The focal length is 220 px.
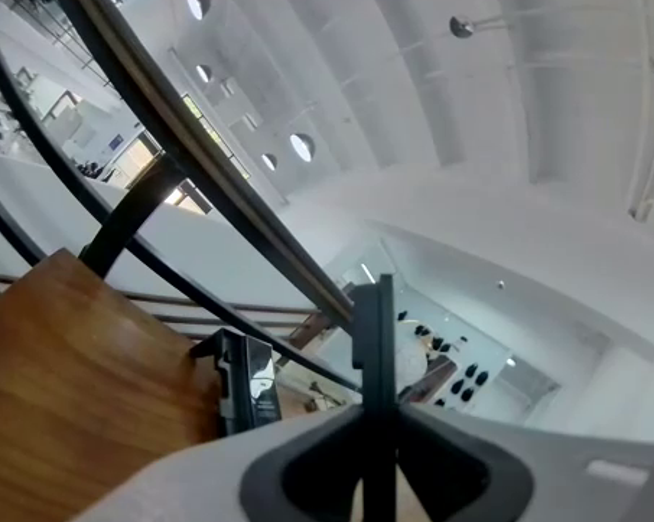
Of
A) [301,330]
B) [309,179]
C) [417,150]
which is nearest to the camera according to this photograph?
[301,330]

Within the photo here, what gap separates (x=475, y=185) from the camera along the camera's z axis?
104.90 inches

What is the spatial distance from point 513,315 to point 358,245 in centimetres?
319.5

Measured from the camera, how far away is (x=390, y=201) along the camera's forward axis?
11.667 ft

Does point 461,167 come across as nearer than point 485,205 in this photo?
No

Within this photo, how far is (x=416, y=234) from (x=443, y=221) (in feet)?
1.28

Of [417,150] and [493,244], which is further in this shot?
[417,150]

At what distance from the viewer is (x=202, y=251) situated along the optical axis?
1862 millimetres

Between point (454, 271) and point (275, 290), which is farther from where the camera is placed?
point (454, 271)

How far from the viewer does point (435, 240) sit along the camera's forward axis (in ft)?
7.92

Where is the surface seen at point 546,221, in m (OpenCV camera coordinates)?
(2.304, -0.552, 1.652)

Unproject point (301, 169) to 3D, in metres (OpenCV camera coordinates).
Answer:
(-0.804, -2.695, 6.444)

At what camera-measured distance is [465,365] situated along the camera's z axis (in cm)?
320.1

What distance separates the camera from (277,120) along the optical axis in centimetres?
546.7

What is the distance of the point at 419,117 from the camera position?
10.563 ft

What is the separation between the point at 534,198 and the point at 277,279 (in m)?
3.23

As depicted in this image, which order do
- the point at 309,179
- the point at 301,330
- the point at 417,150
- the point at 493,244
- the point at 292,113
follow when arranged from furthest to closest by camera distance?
the point at 309,179 → the point at 292,113 → the point at 417,150 → the point at 301,330 → the point at 493,244

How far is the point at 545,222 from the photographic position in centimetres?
165.5

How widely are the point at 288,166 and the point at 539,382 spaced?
7972mm

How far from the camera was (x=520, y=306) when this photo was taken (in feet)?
9.94

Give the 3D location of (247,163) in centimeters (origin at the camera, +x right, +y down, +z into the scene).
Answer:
(-224.3, -272.8, 602.8)

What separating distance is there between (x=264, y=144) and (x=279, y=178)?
1.01 m

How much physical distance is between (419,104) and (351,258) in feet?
9.23
